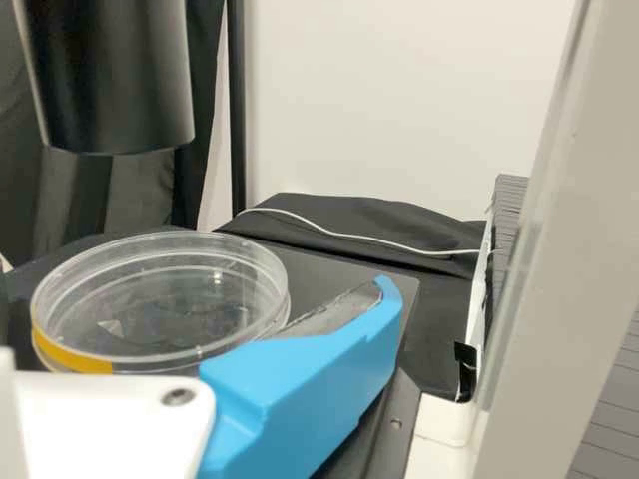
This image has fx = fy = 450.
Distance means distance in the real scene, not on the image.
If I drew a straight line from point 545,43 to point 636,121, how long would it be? 72.5cm
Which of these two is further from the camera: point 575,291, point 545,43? Point 545,43
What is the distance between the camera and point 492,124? 75.6cm
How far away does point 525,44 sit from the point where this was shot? 69.7cm
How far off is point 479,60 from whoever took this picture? 72.9cm
